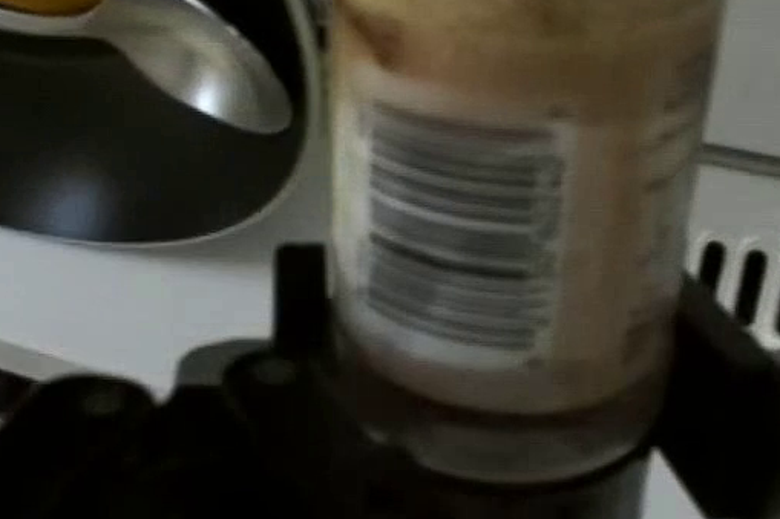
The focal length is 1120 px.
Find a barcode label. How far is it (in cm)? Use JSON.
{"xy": [452, 231], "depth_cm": 12.4}
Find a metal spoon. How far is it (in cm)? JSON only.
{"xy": [154, 22], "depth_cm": 26.3}
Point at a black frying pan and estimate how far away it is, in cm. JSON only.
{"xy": [9, 129], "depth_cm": 34.2}
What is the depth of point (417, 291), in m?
0.13
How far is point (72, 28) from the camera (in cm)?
27.5
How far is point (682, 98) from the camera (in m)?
0.12
